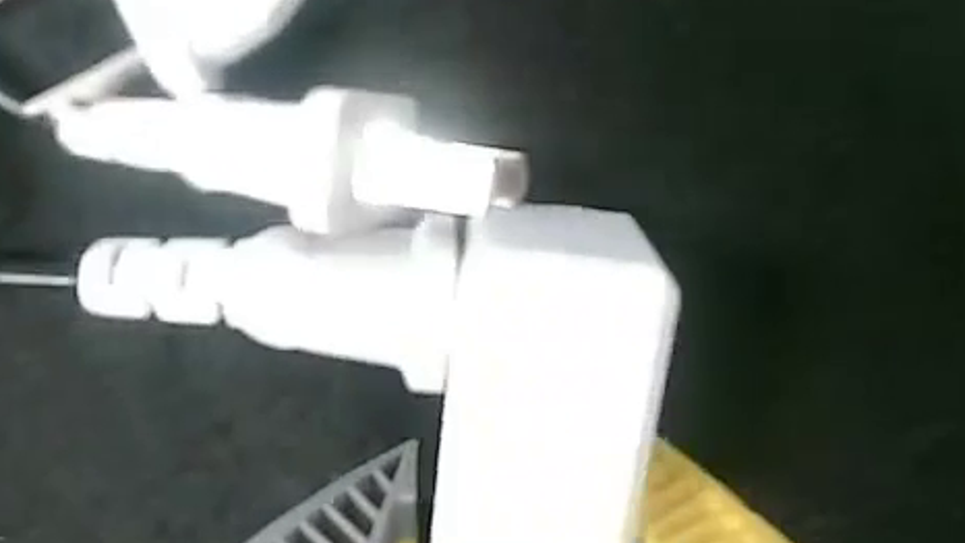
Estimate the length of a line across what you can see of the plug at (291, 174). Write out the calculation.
Actual size ≈ 1.2 cm
Edge pixels: (291, 104), (291, 222)
Size in pixels = 222 - 104 = 118 px
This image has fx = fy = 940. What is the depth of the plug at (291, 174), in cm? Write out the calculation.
Distance from the camera = focal length * actual size / size in pixels = 940 * 1.2 / 118 = 9.6 cm
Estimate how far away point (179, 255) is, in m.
0.111
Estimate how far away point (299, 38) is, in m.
0.113
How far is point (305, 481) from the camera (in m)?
0.129
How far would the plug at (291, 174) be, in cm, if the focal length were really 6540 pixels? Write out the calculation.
Distance from the camera = focal length * actual size / size in pixels = 6540 * 1.2 / 118 = 66.5 cm
